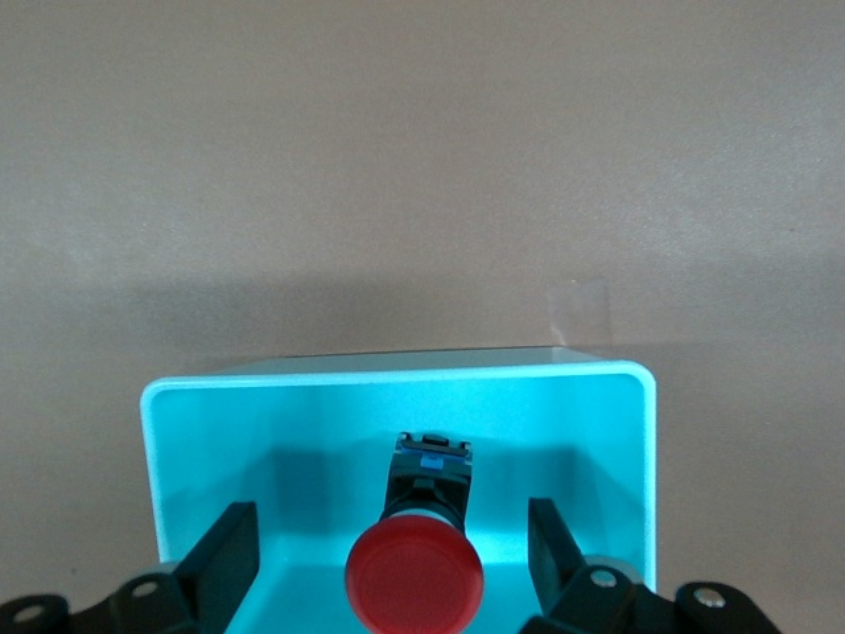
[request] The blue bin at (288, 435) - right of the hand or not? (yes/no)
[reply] No
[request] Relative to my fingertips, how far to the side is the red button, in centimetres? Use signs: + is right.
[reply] 0.7
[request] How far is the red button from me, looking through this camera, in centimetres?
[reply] 13.8
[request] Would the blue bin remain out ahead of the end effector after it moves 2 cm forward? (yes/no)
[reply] Yes
